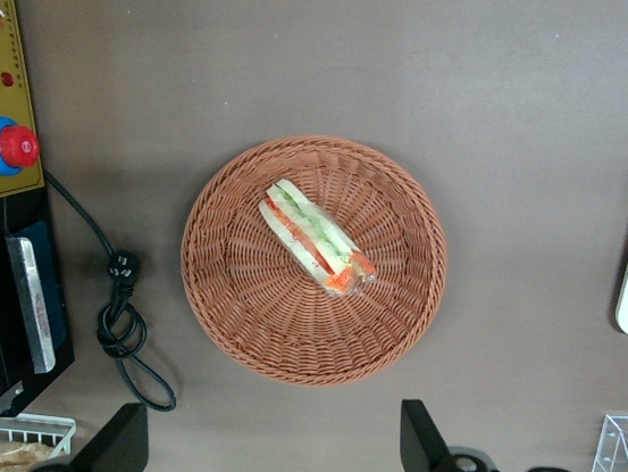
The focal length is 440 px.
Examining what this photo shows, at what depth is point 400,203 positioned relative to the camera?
49.1 centimetres

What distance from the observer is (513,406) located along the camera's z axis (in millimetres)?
584

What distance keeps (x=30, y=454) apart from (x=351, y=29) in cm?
67.6

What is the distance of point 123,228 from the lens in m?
0.55

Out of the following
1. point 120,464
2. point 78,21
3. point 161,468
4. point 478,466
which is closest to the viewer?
point 478,466

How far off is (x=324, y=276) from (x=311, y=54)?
0.25 metres

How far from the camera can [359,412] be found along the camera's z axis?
1.960ft

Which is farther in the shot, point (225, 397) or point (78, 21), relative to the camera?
point (225, 397)

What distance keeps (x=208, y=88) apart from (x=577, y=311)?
527 mm

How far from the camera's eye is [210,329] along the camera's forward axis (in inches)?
20.32

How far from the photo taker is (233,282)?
54.4 cm

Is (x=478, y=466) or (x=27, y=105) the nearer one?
(x=478, y=466)

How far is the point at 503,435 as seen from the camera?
0.60 m

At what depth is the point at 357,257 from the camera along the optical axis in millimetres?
438

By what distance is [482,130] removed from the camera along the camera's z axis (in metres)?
0.49

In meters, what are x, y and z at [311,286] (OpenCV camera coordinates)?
(-0.002, 0.061, 0.539)

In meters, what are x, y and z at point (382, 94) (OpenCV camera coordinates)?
(0.077, -0.158, 0.490)

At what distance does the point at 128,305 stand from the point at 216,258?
138 mm

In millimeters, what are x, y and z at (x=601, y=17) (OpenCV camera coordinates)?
(310, -236, 456)

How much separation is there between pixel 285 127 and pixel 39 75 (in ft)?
0.92

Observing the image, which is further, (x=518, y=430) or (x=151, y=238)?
(x=518, y=430)

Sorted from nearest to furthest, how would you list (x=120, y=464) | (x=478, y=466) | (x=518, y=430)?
(x=478, y=466)
(x=120, y=464)
(x=518, y=430)

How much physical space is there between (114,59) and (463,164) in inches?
16.18
